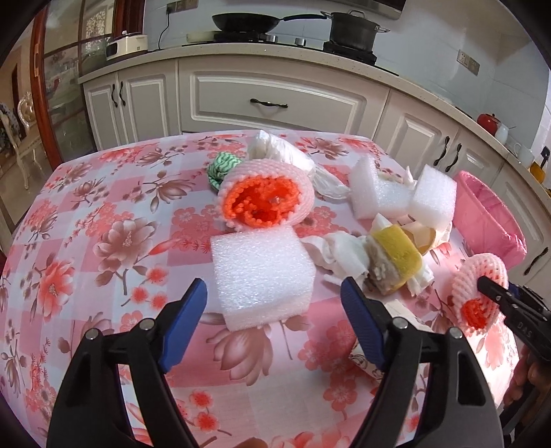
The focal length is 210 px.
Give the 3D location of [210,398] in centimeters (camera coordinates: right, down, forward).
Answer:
(-4.7, 12.7, 11.4)

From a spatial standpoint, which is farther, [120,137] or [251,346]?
[120,137]

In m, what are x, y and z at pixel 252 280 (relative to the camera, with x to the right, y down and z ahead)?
(-0.014, 0.035, 0.133)

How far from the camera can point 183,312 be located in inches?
3.26

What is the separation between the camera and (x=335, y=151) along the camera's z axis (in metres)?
0.399

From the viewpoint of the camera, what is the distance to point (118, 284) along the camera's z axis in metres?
0.162

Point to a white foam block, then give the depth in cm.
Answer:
[263,276], 13.6 cm

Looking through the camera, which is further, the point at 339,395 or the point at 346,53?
the point at 346,53

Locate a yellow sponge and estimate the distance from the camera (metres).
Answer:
(399,252), 0.150 metres

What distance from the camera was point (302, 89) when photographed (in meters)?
0.573

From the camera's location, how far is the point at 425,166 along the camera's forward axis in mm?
215

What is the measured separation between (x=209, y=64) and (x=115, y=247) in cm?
69.1

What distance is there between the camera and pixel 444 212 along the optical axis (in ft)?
0.561

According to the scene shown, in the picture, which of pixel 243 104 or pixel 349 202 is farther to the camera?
pixel 243 104

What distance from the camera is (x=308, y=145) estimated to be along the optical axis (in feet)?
1.301

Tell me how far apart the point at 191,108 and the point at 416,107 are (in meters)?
0.813

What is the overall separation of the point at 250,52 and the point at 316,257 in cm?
64.8

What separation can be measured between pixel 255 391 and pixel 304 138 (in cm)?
43.7

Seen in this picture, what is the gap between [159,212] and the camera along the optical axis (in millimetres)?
231
